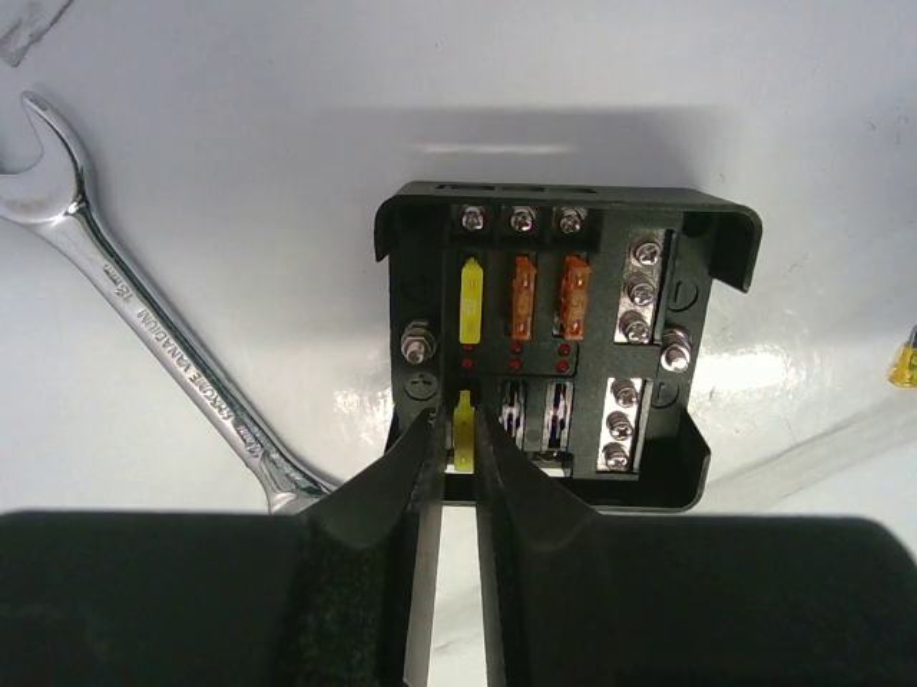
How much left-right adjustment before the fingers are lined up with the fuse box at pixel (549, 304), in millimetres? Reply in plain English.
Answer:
Lining my fingers up with the fuse box at pixel (549, 304) takes a sideways move of 30 millimetres to the right.
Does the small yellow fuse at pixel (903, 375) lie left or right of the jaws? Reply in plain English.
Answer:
For alignment with the small yellow fuse at pixel (903, 375), the direction of travel is right.
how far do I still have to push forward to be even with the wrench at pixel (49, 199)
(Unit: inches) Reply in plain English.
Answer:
Projected onto the approach axis, the distance from the fingertips to the wrench at pixel (49, 199) comes to 1.9 inches.
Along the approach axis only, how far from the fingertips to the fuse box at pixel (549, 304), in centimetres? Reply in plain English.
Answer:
To be level with the fuse box at pixel (549, 304), the gripper must still advance 1.8 centimetres.
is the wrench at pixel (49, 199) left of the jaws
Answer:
Yes.
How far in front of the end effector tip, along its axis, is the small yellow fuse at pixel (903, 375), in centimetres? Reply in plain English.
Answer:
The forward distance from the fingertips along the gripper's axis to the small yellow fuse at pixel (903, 375) is 2.1 centimetres.
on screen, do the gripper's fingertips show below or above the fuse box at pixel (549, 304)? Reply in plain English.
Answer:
In the photo, the gripper's fingertips are below the fuse box at pixel (549, 304).
